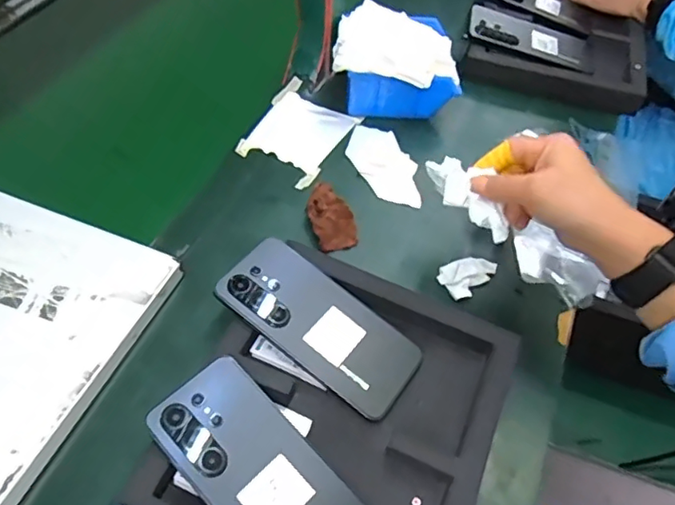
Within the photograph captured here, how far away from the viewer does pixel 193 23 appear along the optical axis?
59.32 inches

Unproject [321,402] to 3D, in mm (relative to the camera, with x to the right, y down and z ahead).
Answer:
(-13, 118, 447)

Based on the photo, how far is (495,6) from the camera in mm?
787

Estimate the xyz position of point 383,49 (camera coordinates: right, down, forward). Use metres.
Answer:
(0.050, -0.222, 0.619)

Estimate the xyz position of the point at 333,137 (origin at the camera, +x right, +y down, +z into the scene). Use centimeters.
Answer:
(-0.4, -13.3, 65.3)

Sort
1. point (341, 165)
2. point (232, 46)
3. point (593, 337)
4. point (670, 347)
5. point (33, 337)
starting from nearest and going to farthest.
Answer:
point (670, 347) → point (33, 337) → point (341, 165) → point (593, 337) → point (232, 46)

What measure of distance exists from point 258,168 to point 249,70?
1081mm

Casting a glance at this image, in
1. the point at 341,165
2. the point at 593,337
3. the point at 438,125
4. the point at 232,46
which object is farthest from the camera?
the point at 232,46

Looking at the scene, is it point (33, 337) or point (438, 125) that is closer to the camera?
point (33, 337)

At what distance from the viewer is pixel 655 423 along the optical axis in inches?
27.90

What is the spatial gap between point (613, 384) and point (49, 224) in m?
0.693

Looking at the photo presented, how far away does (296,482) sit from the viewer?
39.1 cm

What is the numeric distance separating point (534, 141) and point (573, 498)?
2.753ft

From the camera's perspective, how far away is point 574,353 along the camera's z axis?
0.768 m

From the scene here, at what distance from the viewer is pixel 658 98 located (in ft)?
3.060

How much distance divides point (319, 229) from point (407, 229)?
9.3 centimetres

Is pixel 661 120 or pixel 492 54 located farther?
pixel 661 120

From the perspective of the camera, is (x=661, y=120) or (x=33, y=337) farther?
(x=661, y=120)

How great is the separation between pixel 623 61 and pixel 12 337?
0.758 m

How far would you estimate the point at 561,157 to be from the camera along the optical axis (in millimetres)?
427

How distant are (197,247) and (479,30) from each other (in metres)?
0.463

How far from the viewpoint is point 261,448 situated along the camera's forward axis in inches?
15.72

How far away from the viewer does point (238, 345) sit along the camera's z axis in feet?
1.485
